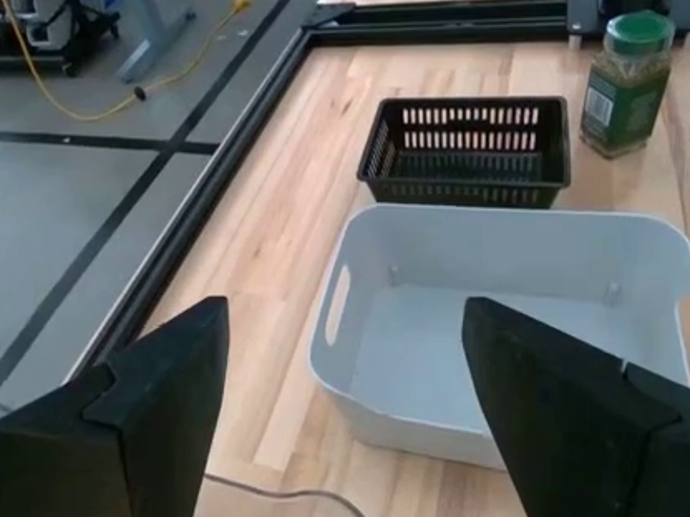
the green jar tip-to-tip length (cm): 11.4
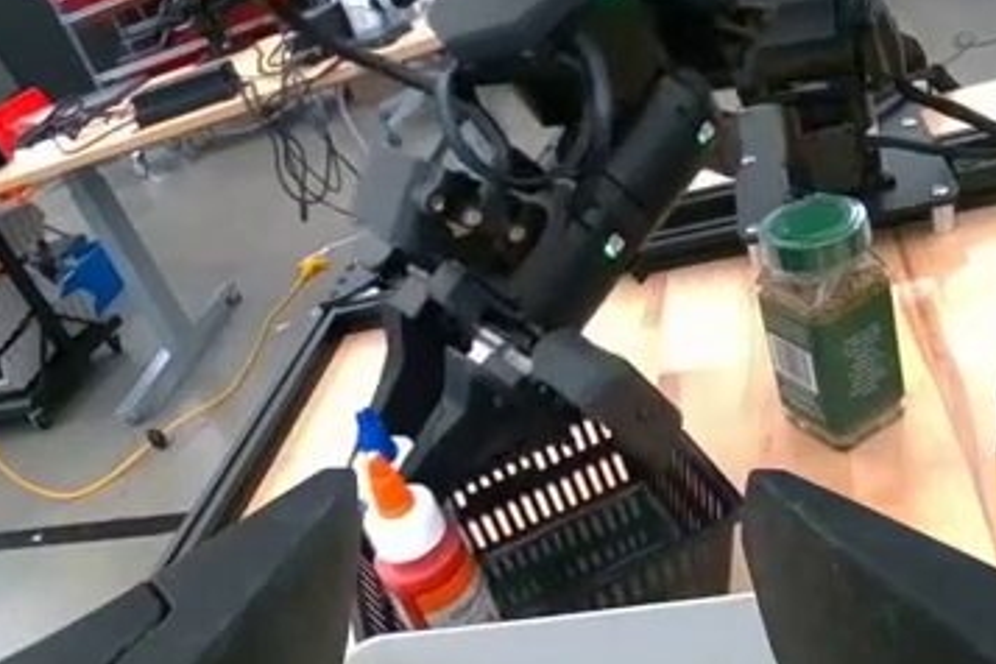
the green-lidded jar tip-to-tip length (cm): 11.4
